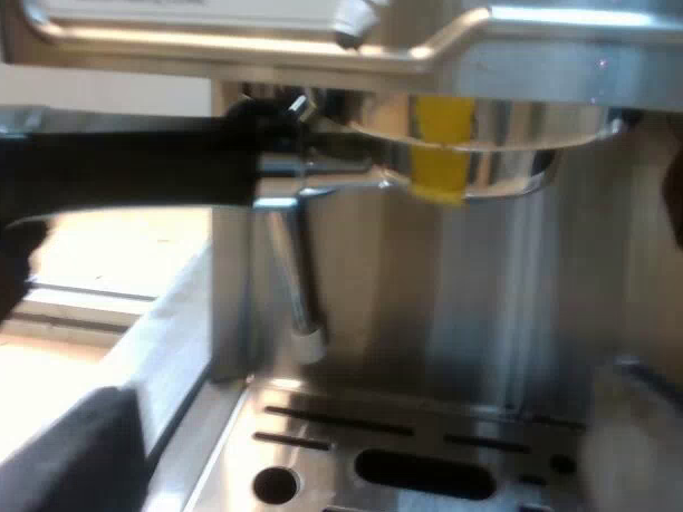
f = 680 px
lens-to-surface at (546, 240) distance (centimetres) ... 26.6
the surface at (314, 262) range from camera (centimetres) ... 28.9
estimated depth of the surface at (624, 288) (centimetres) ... 26.7
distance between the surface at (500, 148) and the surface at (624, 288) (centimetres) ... 14.0
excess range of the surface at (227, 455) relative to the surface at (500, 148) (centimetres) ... 12.3
